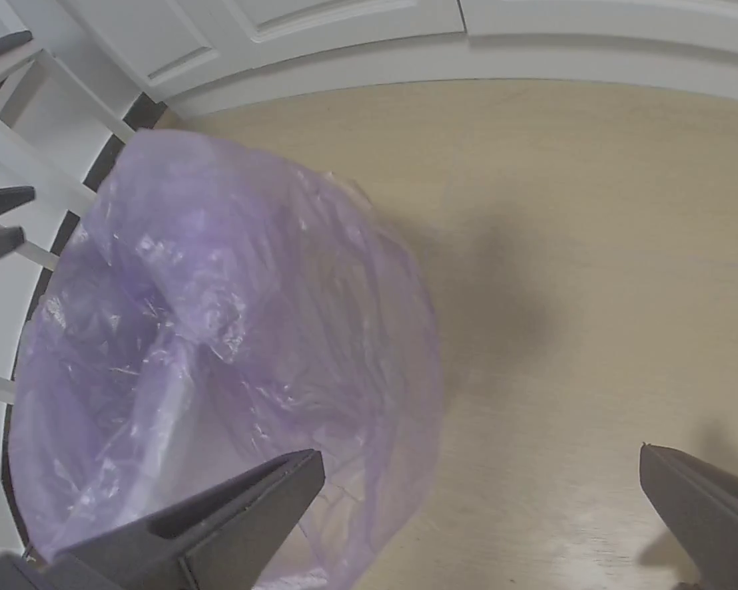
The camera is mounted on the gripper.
(1) Find the real distance, not the image one, between the surface at (x=513, y=90) and the surface at (x=554, y=64). (in cm)
Solution: 6.7
(2) What's the range from the camera to the surface at (x=500, y=50), in cm?
Solution: 37.0
(3) Which one is closer to the lens, the surface at (x=339, y=52) or the surface at (x=403, y=538), in this image?
Solution: surface at (x=403, y=538)
